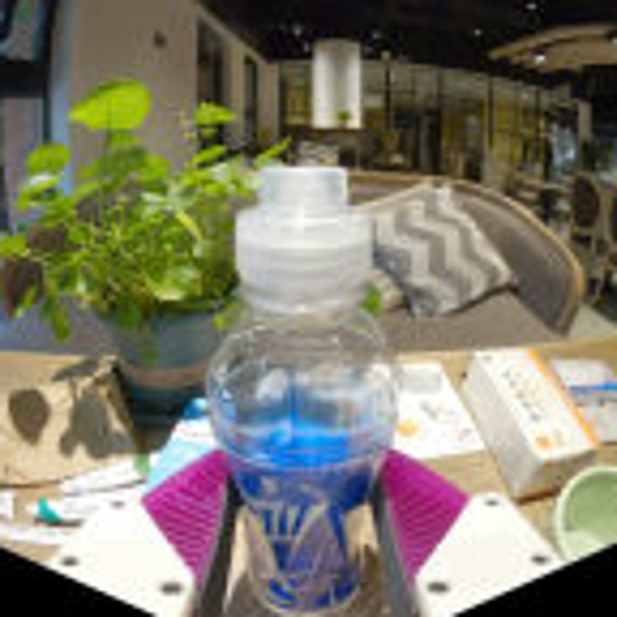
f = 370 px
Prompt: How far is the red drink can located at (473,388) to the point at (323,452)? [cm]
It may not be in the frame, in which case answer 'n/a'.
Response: n/a

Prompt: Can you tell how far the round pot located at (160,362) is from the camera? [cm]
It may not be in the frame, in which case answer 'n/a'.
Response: Estimated at 30.2 centimetres.

